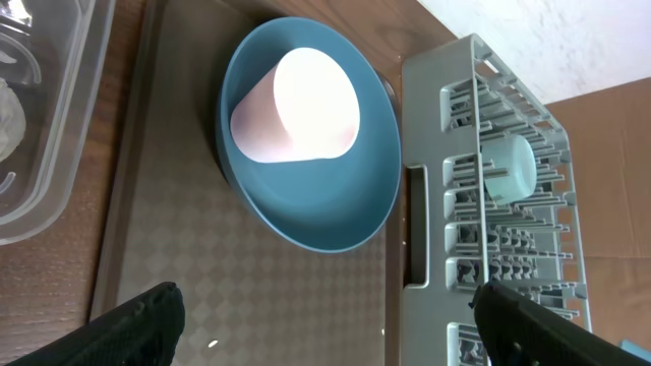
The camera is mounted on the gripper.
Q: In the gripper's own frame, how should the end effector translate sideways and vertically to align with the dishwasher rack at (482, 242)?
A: 167 millimeters right and 141 millimeters down.
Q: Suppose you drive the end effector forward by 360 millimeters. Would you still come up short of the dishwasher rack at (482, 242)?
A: No.
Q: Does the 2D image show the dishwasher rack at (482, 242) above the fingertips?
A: Yes.
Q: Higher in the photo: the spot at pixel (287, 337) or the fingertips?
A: The fingertips.
